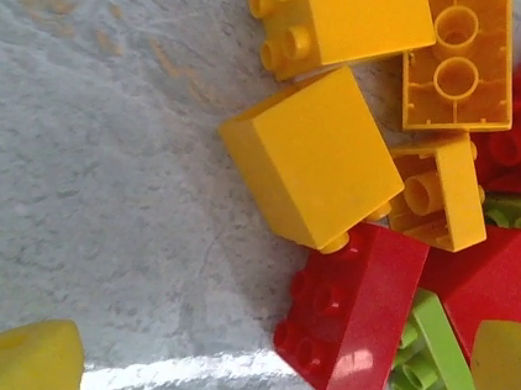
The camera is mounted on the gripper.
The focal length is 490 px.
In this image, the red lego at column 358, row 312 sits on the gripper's right.
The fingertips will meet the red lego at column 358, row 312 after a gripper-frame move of 2.2 cm right, 2.0 cm down and 3.2 cm forward.
